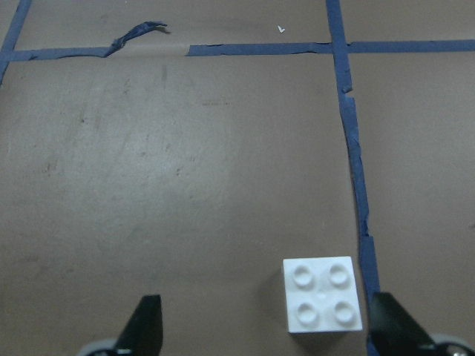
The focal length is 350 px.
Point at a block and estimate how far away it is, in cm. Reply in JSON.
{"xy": [320, 285], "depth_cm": 15.6}
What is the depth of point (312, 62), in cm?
23.5
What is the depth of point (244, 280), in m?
0.181
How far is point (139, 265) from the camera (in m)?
0.186
